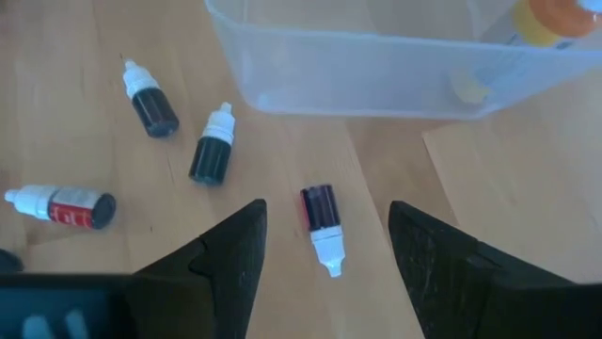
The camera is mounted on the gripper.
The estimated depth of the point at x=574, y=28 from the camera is 14.1 cm.
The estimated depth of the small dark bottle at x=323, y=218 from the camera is 16.5 cm.
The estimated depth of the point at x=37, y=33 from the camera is 19.1 cm.
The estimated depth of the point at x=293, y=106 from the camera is 19.3 cm.
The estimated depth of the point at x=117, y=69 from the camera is 19.1 cm.
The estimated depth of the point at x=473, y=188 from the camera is 19.5 cm.
